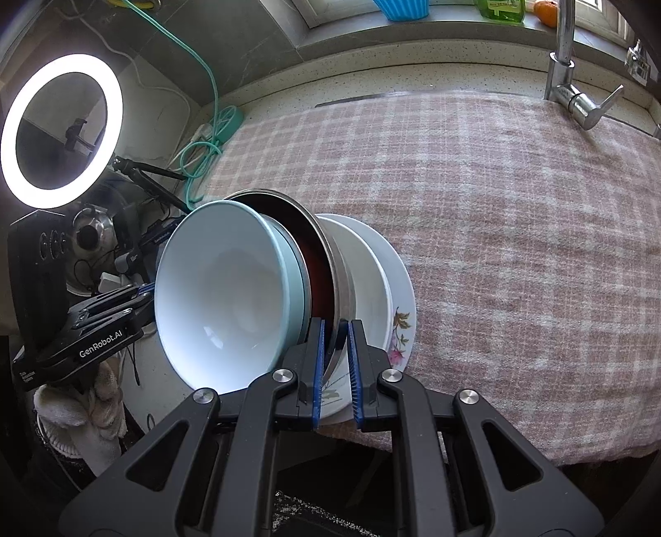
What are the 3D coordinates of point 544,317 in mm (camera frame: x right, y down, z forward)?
(187, 49, 162)

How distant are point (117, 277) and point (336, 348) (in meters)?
0.60

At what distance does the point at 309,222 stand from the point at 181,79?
0.67 metres

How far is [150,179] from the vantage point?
1.296ft

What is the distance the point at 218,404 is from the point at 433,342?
18.5cm

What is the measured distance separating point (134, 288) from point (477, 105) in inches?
16.99

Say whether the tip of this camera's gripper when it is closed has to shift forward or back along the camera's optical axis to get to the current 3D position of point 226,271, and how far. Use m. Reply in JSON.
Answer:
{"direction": "forward", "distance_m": 0.033}

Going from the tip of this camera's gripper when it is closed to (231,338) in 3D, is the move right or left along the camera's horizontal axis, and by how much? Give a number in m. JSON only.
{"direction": "left", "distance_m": 0.068}

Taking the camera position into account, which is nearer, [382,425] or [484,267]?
[382,425]

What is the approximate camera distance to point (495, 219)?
0.20 m

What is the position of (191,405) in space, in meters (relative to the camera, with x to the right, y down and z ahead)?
(-0.044, 0.045, 0.061)

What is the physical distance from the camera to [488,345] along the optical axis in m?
0.18

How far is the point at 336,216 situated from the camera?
9.62 inches

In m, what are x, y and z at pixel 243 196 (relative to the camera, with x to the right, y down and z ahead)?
(-0.058, -0.043, 0.160)

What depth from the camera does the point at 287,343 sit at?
10.7 centimetres

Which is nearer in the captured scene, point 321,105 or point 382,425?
point 382,425

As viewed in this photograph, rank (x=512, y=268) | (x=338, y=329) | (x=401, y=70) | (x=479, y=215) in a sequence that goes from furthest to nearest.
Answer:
(x=401, y=70) > (x=479, y=215) > (x=512, y=268) > (x=338, y=329)

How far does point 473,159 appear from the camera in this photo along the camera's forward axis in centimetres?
22.6

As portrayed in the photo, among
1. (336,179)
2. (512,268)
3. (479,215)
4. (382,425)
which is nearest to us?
(382,425)

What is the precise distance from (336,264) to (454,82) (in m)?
0.39

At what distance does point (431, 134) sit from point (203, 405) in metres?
0.32

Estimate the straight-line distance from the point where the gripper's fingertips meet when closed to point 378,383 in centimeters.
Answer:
5.4

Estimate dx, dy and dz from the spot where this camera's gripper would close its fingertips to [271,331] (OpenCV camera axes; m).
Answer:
(-0.038, 0.007, 0.021)

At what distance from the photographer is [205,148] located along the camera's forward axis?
512 millimetres

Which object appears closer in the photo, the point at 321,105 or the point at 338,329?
the point at 338,329

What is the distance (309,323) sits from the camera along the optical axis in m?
0.12

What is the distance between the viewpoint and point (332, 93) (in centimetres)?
40.2
